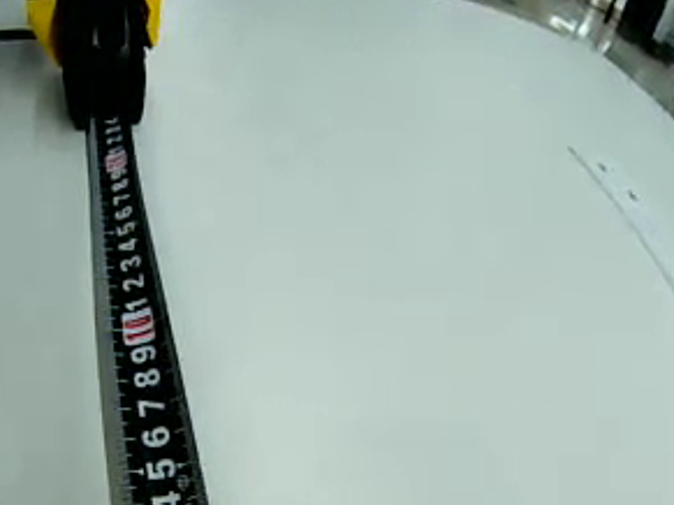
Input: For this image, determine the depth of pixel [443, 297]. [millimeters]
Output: Approximately 208 mm
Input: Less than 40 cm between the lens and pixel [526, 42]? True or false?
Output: False
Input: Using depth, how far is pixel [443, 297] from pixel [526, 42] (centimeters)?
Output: Approximately 54.0 cm
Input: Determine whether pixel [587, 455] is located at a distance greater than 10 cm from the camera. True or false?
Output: True
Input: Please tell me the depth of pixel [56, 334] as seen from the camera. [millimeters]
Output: Approximately 149 mm
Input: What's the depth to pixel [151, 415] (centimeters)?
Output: Approximately 13.3 cm
